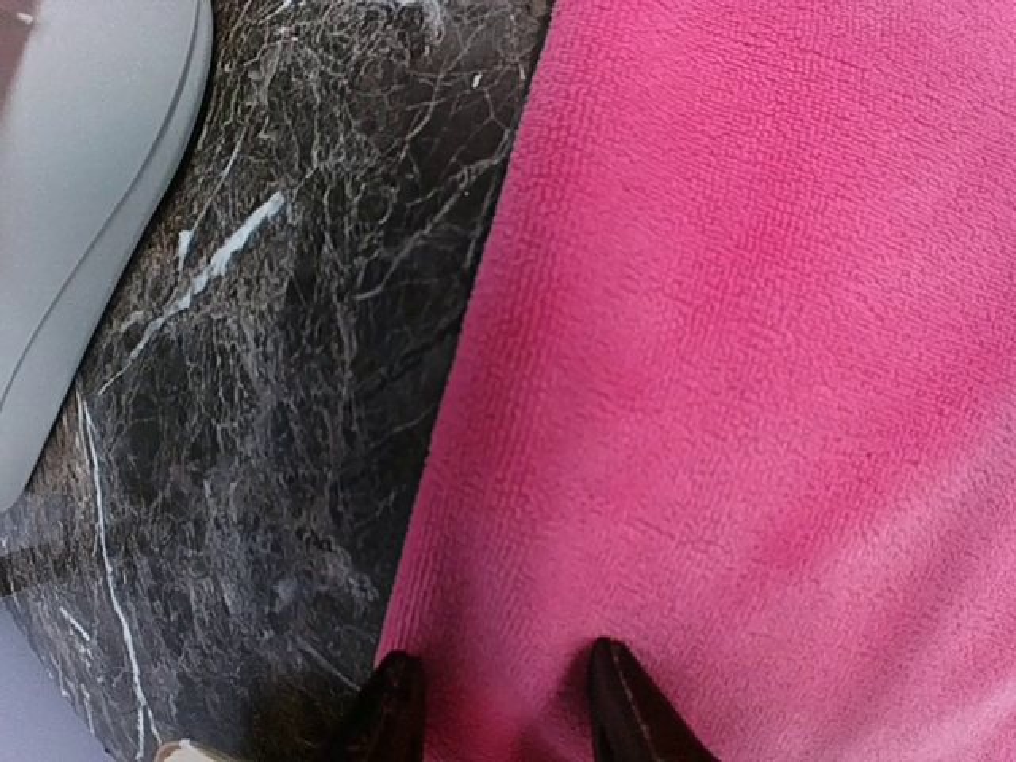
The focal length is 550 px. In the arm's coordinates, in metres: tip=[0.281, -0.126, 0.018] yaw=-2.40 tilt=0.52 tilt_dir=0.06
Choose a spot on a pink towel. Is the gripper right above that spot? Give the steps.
Pink towel: pixel (724, 451)
Spot straight below the gripper: (511, 665)
Offset right in the picture ≈ 0.035 m
Offset up in the picture ≈ 0.044 m
Picture right, in the arm's axes = (cos(yaw), sin(yaw)) = (cos(-2.40), sin(-2.40)) = (-0.737, -0.675)
Picture up, in the arm's axes = (-sin(yaw), cos(yaw)) = (0.675, -0.737)
Move = offset right × picture right + offset up × picture up = 0.035 × (-0.737, -0.675) + 0.044 × (0.675, -0.737) = (0.004, -0.056) m
New position = tip + move = (0.281, -0.126) + (0.004, -0.056) = (0.285, -0.182) m
Distance to move = √(0.004² + (-0.056)²) = 0.056 m
Lined up (within 0.02 m)? 0.056 ≥ 0.02, so no
